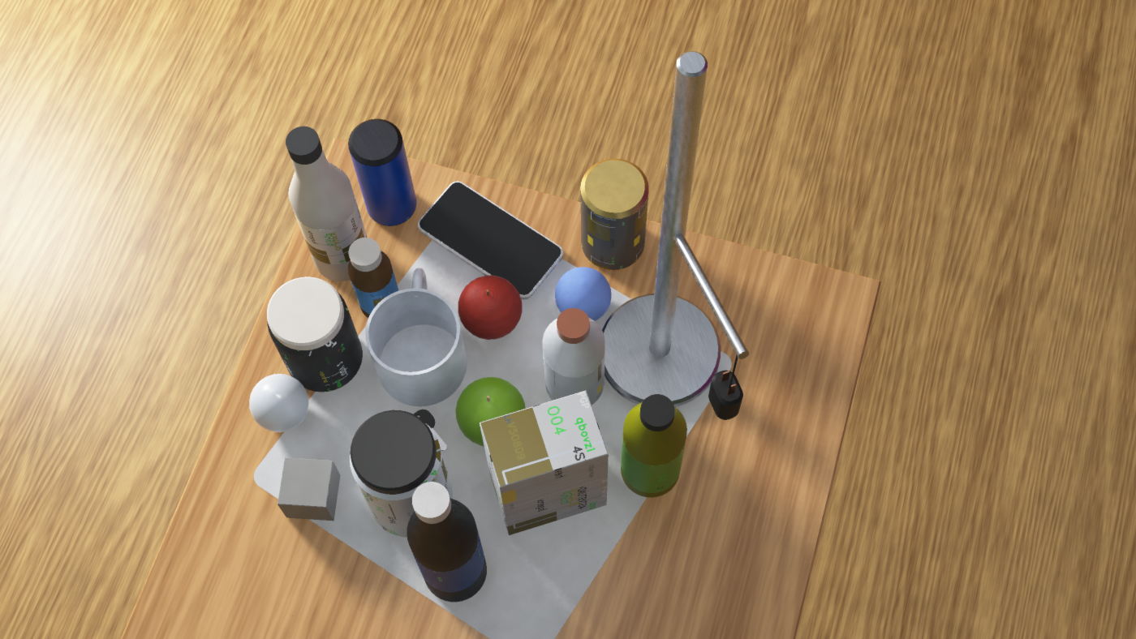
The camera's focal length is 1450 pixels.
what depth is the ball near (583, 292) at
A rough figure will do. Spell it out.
One hundred forty-three centimetres

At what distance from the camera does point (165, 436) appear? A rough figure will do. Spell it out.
Two hundred nine centimetres

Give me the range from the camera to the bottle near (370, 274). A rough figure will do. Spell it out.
One hundred thirty-nine centimetres

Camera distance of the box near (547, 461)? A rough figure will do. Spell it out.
One hundred twenty-five centimetres

